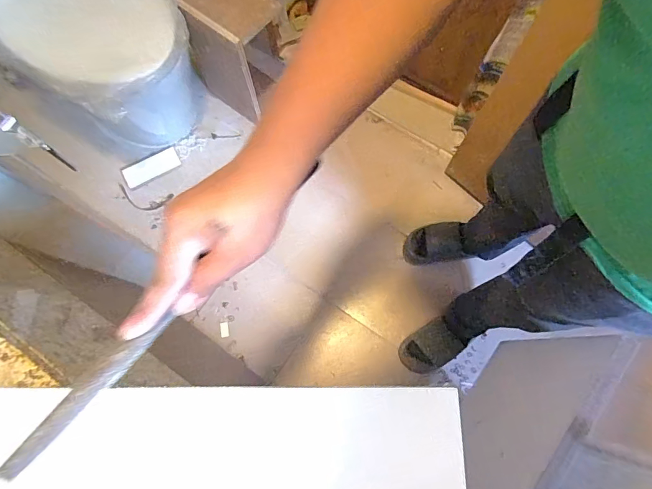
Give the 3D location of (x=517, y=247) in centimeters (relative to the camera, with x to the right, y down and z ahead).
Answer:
(51.7, 0.9, 109.9)

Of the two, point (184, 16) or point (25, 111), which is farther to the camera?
point (25, 111)

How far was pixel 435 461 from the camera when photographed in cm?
27.4

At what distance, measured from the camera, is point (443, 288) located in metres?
1.25

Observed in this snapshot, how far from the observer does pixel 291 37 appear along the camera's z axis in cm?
137.7

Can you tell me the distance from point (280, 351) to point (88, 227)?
59.7 centimetres

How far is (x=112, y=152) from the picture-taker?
4.494 ft

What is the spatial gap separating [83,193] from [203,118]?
0.45 metres

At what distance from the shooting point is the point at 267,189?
28.0cm

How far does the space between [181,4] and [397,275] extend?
0.95 m

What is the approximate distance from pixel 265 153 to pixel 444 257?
3.313ft

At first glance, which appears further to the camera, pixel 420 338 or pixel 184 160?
pixel 184 160

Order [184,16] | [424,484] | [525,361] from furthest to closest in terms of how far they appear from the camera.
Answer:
[184,16]
[525,361]
[424,484]

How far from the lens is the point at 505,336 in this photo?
1.12 metres

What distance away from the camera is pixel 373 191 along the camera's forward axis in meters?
1.29

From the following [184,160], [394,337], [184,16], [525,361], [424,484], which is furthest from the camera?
[184,160]

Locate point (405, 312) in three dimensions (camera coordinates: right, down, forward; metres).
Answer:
(0.244, 0.208, 1.243)

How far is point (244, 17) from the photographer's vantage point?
1036 mm

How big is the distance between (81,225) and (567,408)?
1.02m

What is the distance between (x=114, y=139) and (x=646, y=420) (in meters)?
1.89

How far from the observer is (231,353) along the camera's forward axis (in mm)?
1151

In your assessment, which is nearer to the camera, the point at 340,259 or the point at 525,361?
the point at 525,361

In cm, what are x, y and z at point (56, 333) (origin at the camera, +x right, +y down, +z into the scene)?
(-28.1, 9.3, 42.3)
